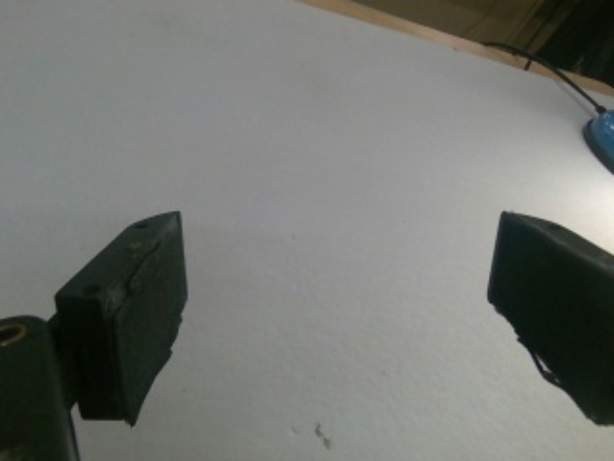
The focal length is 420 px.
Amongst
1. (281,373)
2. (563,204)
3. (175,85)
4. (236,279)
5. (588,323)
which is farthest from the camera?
(563,204)

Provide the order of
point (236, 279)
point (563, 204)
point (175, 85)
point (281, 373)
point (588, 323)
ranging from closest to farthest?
point (588, 323) → point (281, 373) → point (236, 279) → point (175, 85) → point (563, 204)

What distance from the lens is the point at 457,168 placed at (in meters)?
0.316

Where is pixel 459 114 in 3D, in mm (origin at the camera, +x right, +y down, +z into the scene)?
(136, -104, 377)

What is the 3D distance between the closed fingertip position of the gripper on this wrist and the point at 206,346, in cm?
7.5

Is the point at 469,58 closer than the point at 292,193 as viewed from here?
No

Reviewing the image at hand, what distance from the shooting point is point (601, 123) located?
0.434 m

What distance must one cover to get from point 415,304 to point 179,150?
0.146m

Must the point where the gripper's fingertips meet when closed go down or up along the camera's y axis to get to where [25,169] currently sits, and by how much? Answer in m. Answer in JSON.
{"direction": "up", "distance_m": 0.028}

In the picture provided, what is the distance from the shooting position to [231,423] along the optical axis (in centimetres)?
14.1

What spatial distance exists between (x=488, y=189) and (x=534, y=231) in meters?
0.237

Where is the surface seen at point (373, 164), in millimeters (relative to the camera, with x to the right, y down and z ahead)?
(44, -44, 278)

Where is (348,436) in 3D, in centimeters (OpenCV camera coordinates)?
(1.5, 7.6, 15.4)

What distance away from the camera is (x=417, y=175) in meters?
0.289

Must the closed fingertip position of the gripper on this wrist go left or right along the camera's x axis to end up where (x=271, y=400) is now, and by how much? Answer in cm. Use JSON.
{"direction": "left", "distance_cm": 2.0}

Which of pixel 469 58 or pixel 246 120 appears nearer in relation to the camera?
pixel 246 120

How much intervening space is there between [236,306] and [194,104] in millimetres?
138

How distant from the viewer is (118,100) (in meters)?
0.227

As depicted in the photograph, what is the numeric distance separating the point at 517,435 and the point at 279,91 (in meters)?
0.246

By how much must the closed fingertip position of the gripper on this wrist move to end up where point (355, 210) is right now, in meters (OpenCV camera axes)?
(0.021, -0.014, 0.130)

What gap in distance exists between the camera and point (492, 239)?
273 mm

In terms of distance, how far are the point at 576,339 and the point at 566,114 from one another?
0.512m

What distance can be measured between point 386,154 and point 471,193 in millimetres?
67

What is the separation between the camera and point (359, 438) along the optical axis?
0.508 ft

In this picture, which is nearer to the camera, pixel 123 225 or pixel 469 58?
pixel 123 225

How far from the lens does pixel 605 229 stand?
33.5 centimetres

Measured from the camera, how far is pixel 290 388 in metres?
0.157
